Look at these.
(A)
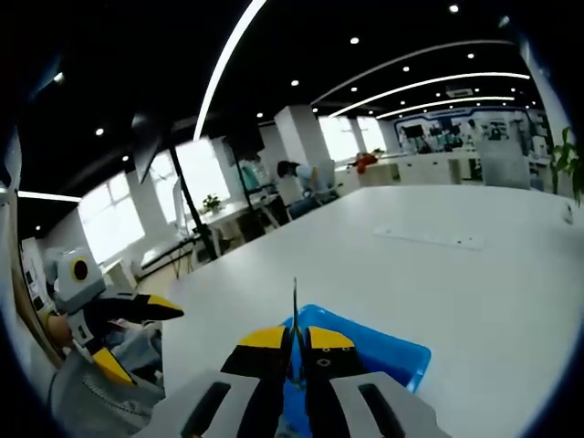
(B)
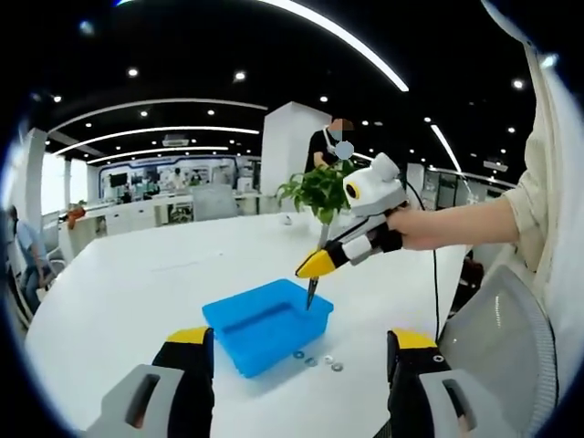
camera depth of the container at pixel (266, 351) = 20 cm
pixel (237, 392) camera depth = 17 cm
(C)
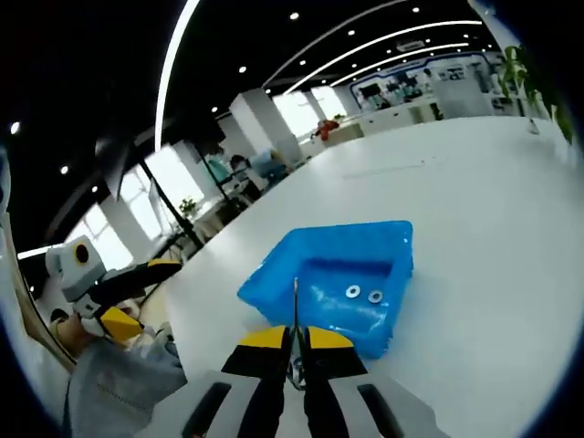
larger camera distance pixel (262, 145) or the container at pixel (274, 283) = pixel (262, 145)
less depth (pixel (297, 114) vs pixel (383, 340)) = pixel (383, 340)
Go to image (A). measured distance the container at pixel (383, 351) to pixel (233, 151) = 185 cm
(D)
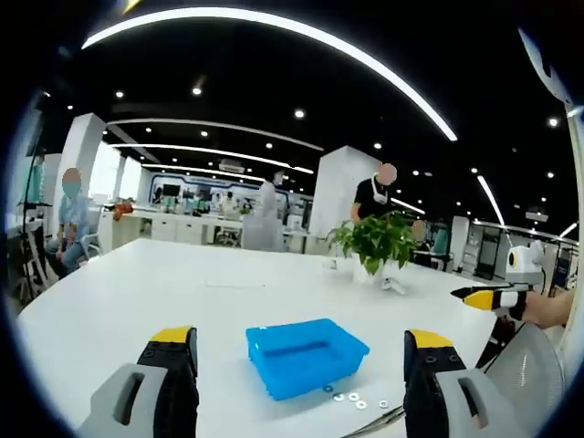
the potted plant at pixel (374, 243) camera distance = 69 cm
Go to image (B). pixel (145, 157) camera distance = 367 cm
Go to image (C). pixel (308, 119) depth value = 491 cm
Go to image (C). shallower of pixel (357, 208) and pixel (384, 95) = pixel (357, 208)
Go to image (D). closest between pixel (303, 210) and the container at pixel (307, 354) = the container at pixel (307, 354)
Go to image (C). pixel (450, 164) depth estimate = 29 cm
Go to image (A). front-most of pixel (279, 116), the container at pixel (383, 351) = the container at pixel (383, 351)
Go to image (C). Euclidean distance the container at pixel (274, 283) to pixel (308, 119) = 579 cm
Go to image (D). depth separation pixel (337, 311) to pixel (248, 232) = 125 cm
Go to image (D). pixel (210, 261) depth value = 76 cm
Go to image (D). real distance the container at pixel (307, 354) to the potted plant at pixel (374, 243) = 50 cm
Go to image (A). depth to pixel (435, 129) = 361 cm
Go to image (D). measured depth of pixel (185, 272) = 57 cm
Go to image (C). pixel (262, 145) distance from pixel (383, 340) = 419 cm
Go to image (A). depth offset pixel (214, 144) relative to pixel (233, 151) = 216 cm
